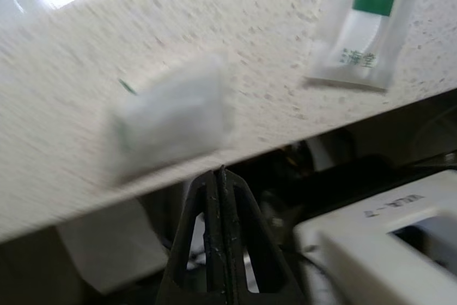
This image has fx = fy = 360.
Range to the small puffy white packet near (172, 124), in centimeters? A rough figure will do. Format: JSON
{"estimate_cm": 25}

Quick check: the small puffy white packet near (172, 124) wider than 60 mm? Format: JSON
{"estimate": true}

